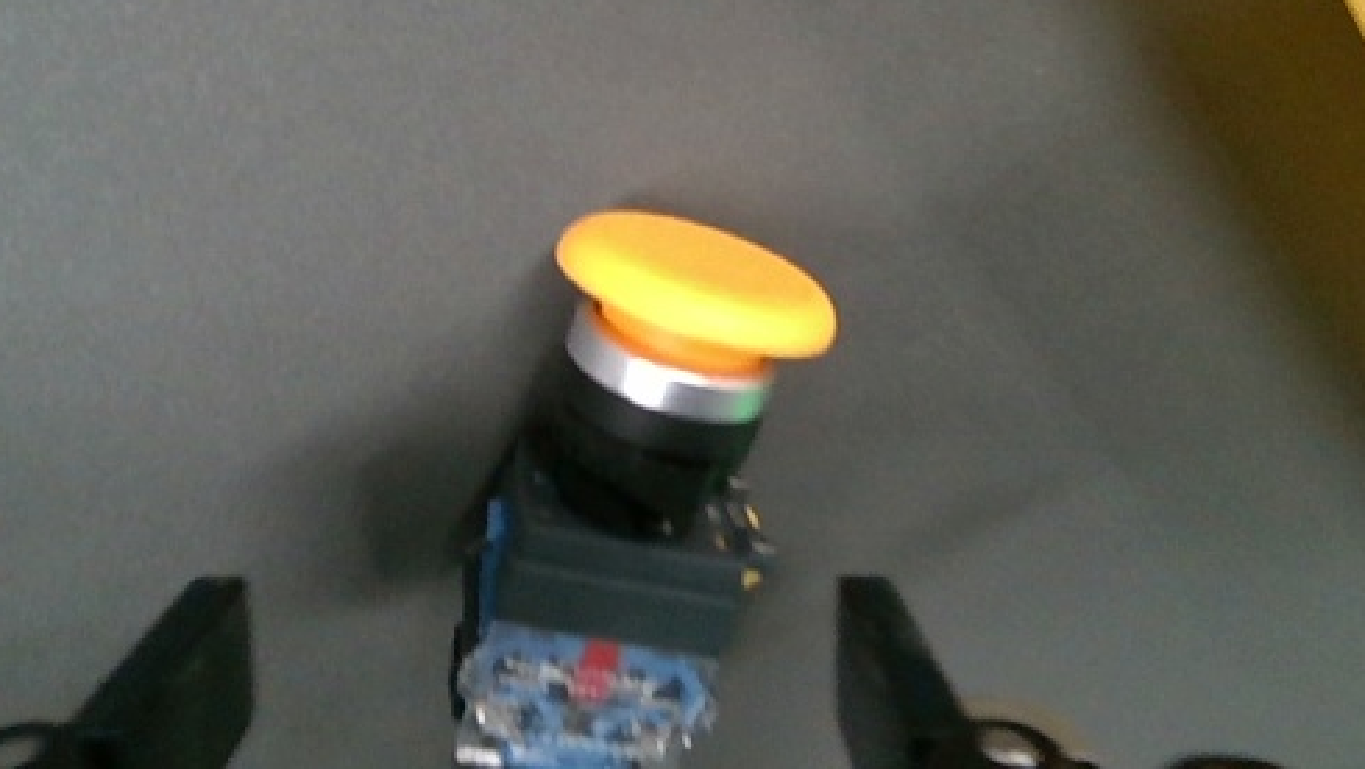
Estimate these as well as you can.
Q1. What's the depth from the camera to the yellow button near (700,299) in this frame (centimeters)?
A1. Approximately 14.1 centimeters

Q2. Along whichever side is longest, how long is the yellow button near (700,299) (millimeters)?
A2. Approximately 39 millimeters

